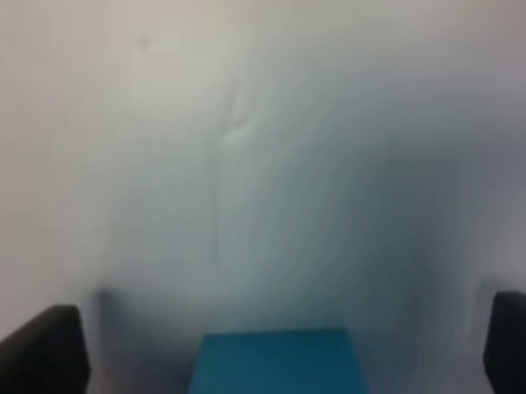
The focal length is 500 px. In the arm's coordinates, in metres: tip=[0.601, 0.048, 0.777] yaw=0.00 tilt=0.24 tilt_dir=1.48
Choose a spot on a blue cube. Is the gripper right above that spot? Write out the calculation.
Blue cube: at (278, 361)
Spot straight below the gripper: (270, 300)
Error right in the image ≈ 0.001 m
Error up in the image ≈ -0.010 m
Image right, in the arm's axes = (cos(yaw), sin(yaw)) = (cos(0.00), sin(0.00)) = (1.000, 0.000)
Image up, in the arm's axes = (-sin(yaw), cos(yaw)) = (0.000, 1.000)
Move = error right × image right + error up × image up = 0.001 × (1.000, 0.000) + (-0.010) × (0.000, 1.000) = (0.001, -0.010) m
New position = tip + move = (0.601, 0.048) + (0.001, -0.010) = (0.602, 0.038) m
Distance to move = √(0.001² + (-0.010)²) = 0.010 m
Lined up (within 0.02 m)? 0.010 < 0.02, so yes
